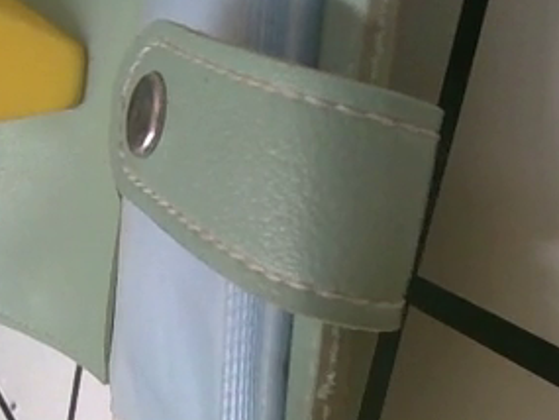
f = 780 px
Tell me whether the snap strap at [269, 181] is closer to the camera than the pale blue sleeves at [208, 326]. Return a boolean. True
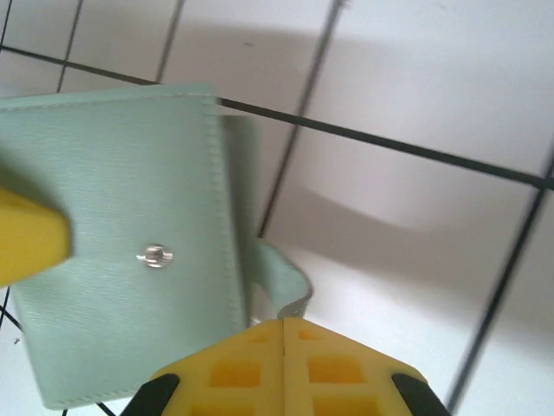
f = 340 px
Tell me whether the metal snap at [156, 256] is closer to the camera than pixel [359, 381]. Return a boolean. False
